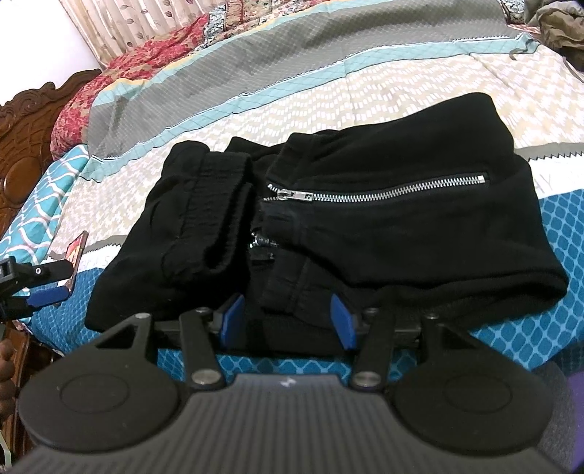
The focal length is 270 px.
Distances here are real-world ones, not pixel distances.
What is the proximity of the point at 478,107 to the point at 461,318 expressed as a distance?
6.43 inches

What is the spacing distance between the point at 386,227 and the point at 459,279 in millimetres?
59

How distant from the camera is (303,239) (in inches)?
7.63

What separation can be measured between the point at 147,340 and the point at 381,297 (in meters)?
0.13

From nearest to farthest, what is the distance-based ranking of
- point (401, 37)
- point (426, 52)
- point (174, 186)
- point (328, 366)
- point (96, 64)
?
point (328, 366) → point (174, 186) → point (426, 52) → point (401, 37) → point (96, 64)

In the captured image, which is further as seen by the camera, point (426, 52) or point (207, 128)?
point (207, 128)

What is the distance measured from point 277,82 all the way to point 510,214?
49.8 centimetres

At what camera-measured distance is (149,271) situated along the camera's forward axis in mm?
197

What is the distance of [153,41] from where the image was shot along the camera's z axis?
92.8 centimetres

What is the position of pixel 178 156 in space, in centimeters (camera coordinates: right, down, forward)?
(-11.8, -8.8, 28.2)

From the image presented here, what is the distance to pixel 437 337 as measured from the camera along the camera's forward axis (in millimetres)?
68

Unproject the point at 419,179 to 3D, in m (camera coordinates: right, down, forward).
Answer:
(0.096, -0.039, 0.177)

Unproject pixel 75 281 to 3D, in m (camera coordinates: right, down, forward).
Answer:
(-0.368, 0.082, 0.374)

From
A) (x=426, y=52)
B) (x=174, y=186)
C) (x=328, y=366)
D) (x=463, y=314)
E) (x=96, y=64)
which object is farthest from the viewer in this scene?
(x=96, y=64)

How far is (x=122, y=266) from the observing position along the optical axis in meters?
0.21

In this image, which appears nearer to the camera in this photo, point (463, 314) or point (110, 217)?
point (463, 314)

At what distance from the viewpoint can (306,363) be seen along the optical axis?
0.533 feet

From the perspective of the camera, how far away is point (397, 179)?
0.613 ft

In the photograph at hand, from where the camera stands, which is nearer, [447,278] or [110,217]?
[447,278]

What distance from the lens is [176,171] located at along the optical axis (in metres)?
0.27

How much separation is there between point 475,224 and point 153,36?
1643mm

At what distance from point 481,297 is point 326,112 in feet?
1.01

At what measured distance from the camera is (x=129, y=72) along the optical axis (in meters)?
0.82
